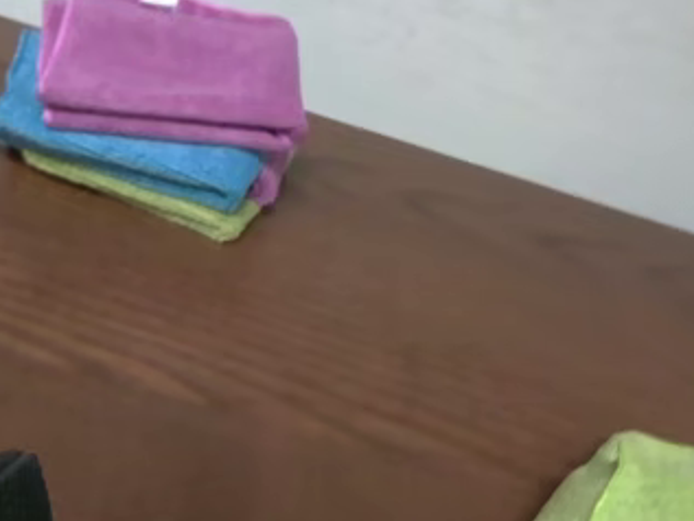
1. what depth is the spot at (209, 189) at
I need it in centimetres.
It's about 40.2cm away.
2. the depth at the spot at (180, 502), in centimetres?
It's about 27.9cm away.
3. Tell which is farther away: the spot at (349, 53) or the spot at (198, 62).
The spot at (349, 53) is the farther one.
4. How far from the camera would you say the spot at (360, 355) is, in centimetres?
The depth is 37.7cm.
5. What depth does the camera see the spot at (664, 390) at, in centimetres?
The depth is 42.9cm.
6. What's the camera's distance to the spot at (403, 300), in centimetres?
Approximately 43.0cm.
